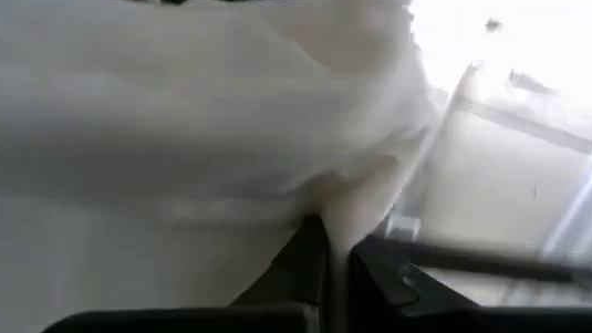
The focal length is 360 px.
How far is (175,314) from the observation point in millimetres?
35

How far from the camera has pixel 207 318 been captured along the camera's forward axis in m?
0.04

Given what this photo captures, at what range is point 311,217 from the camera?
11.0 cm

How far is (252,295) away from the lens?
6.2 centimetres

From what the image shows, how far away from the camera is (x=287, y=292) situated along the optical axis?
0.206ft

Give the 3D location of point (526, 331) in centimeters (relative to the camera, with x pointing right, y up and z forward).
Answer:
(2.3, -1.6, 3.5)

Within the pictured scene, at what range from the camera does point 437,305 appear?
0.06 meters

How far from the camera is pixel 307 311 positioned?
1.40 inches

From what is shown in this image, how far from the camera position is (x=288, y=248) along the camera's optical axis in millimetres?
84

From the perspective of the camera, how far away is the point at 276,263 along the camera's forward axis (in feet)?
0.24
